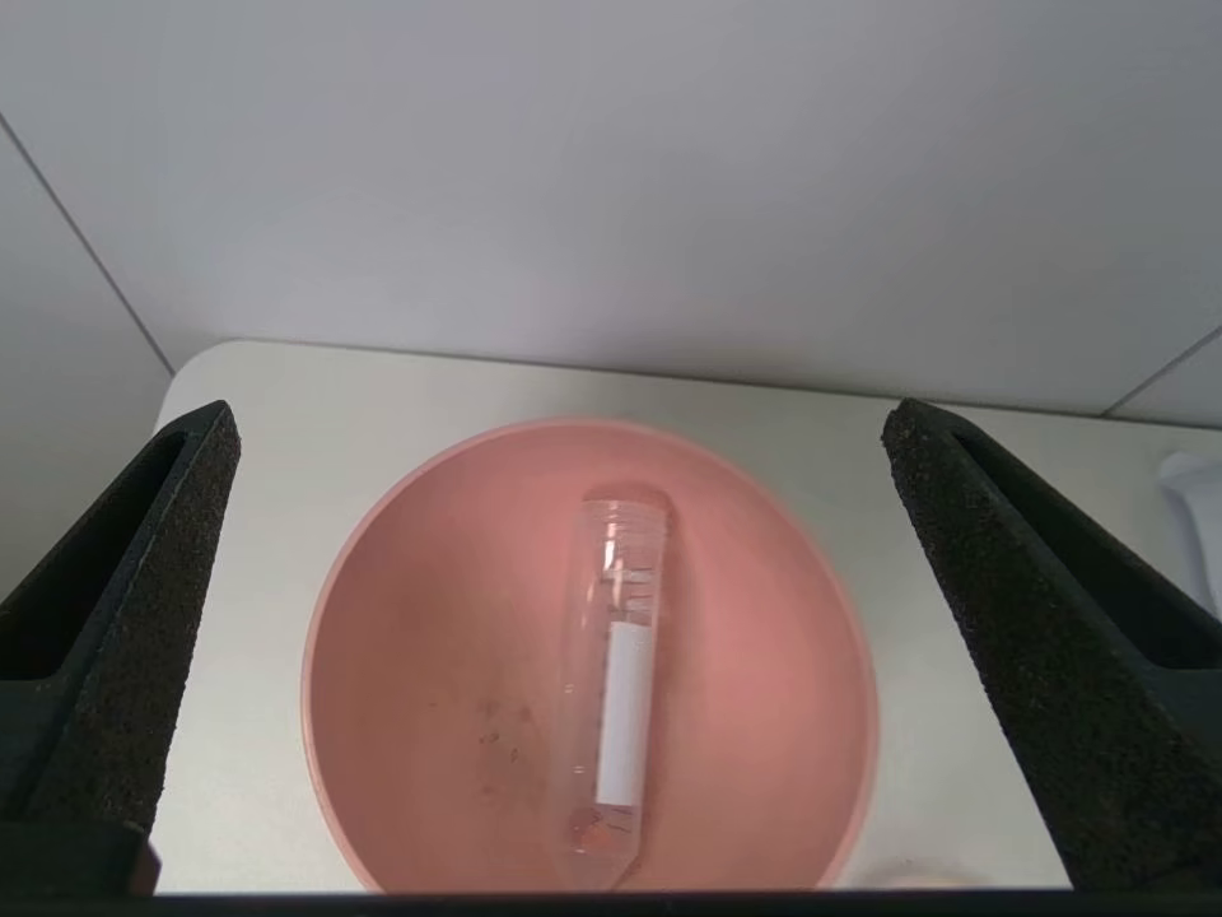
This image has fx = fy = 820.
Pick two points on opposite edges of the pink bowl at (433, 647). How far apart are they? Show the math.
Real size ≈ 14.9 cm
Opposite edges: (305, 658), (865, 651)
Size in the image = sqrt((865 - 305)^2 + (658 - 651)^2) = 560 px
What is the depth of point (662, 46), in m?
0.204
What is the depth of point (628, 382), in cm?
34.3
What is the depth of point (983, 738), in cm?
28.1
